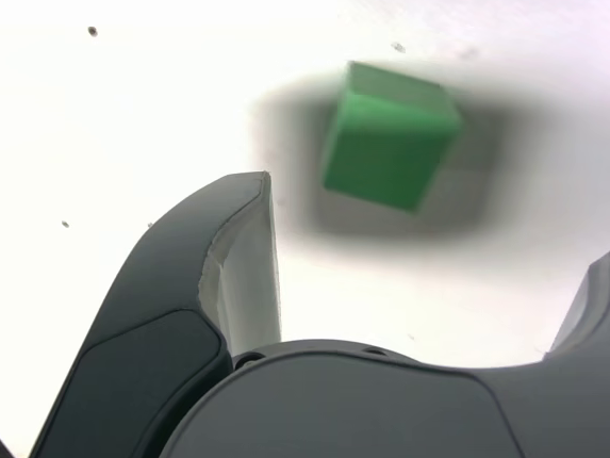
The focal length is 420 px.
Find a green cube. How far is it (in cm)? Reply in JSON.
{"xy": [395, 128], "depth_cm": 14.4}
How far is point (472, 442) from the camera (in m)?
0.049
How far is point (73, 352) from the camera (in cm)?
33.4
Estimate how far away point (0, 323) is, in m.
0.329
